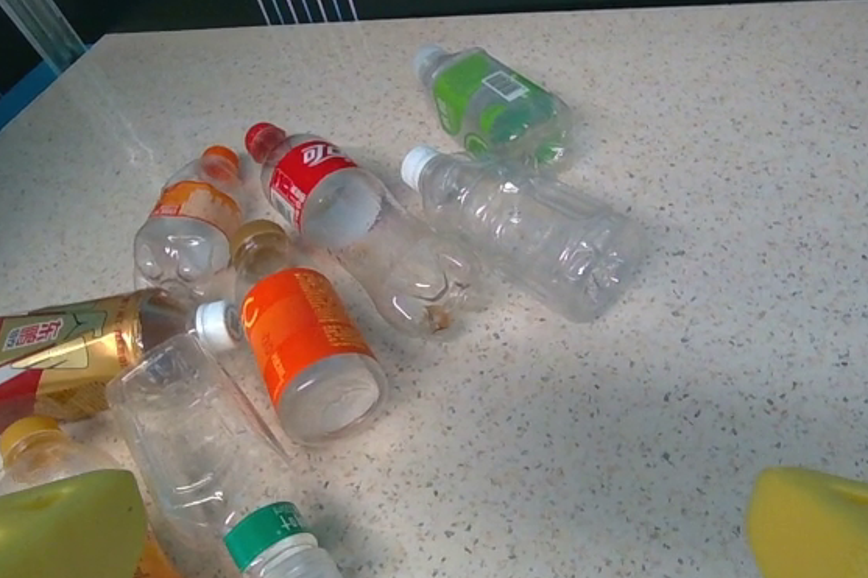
<question>Which way in the image would the orange-capped bottle @ (187, 214) need to slide to cover the red-label bottle @ (323, 183), left or right?</question>
<answer>Right.</answer>
<question>An instruction says 'move ___ from the orange-label bottle @ (307, 354) to reach the green-label bottle @ (494, 105)' in the camera's view. Which word would make it wrong, right or left?</question>
<answer>Left.</answer>
<question>Would choosing the orange-capped bottle @ (187, 214) be an error if the request was for whichever of the orange-capped bottle @ (187, 214) and the red-label bottle @ (323, 183) is further right in the image?</question>
<answer>Yes.</answer>
<question>If you removed whichever of the red-and-gold bottle @ (35, 354) or the orange-label bottle @ (307, 354) is further left in the image, which would remain?</question>
<answer>The orange-label bottle.</answer>
